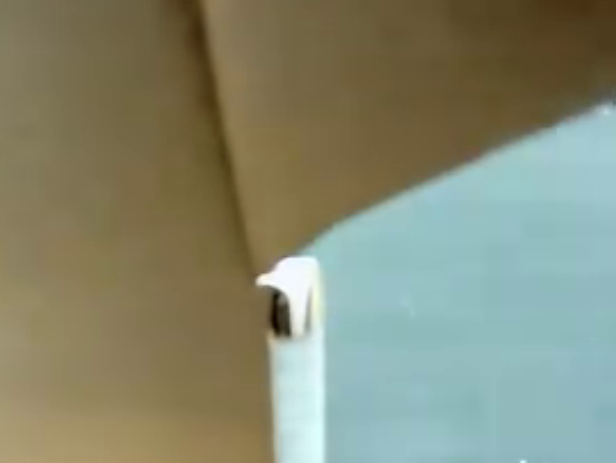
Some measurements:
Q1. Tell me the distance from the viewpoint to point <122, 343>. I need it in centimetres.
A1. Roughly 9.4 cm.

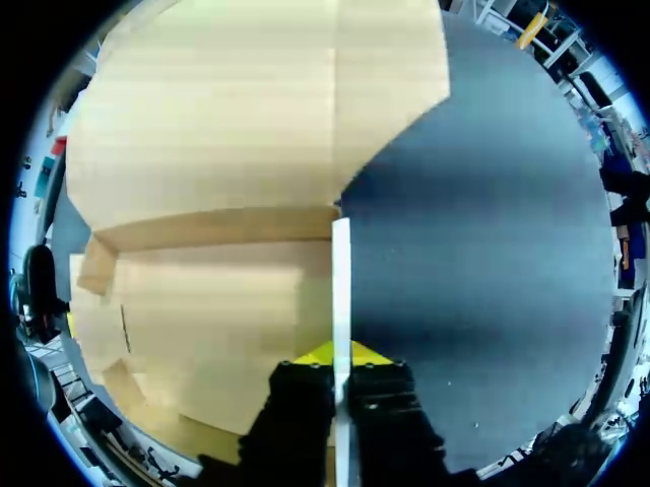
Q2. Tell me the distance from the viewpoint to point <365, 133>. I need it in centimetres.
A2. Roughly 11.5 cm.

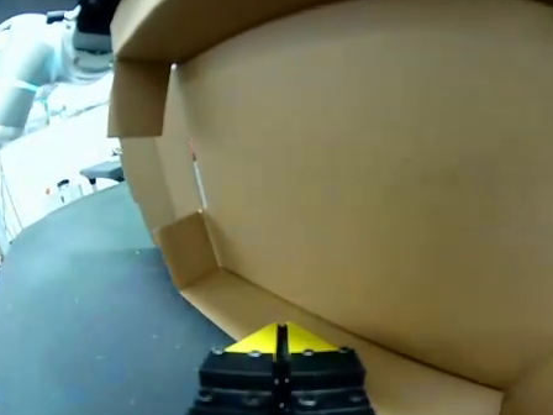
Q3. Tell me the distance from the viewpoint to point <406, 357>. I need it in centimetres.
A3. Roughly 9.2 cm.

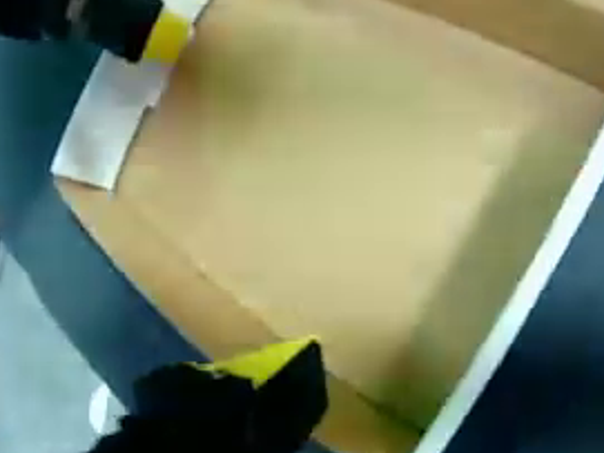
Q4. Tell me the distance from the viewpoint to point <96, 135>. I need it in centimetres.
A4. Roughly 21.0 cm.

